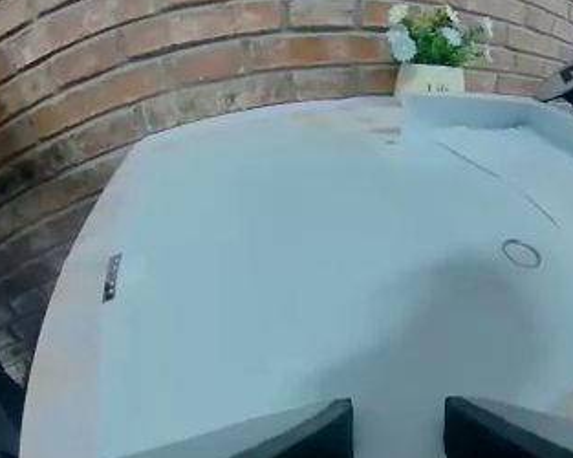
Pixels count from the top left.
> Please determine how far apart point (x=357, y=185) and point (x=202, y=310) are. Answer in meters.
~0.162 m.
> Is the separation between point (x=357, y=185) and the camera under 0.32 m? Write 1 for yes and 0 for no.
1
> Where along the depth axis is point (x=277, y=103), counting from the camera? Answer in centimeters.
~48.9 cm.
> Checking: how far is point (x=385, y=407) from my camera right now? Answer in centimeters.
~9.9 cm.
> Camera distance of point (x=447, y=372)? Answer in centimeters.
~10.1 cm.
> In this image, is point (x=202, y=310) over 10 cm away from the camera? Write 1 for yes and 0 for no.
1
